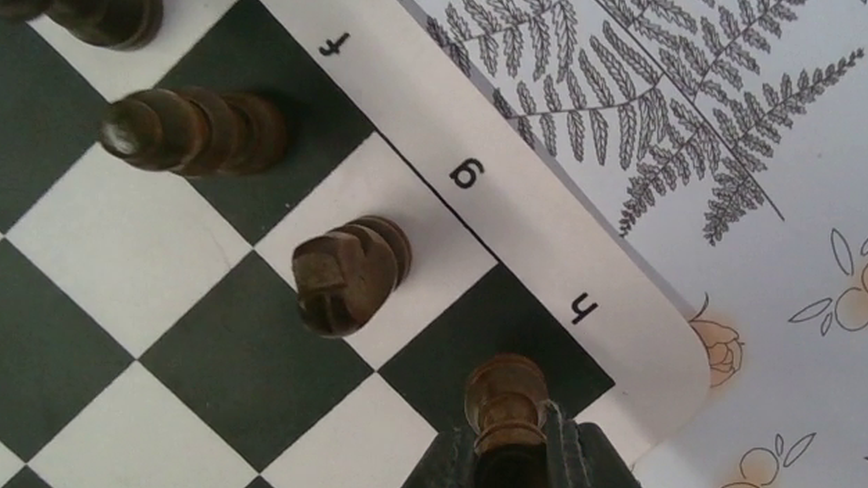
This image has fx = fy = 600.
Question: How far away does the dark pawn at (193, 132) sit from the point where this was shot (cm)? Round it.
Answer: 9 centimeters from the camera.

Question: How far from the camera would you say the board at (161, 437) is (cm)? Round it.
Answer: Estimated at 13 centimeters.

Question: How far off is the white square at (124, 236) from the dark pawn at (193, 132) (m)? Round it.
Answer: I'd say 0.05 meters.

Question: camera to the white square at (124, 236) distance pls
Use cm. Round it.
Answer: I'd estimate 12 centimeters.

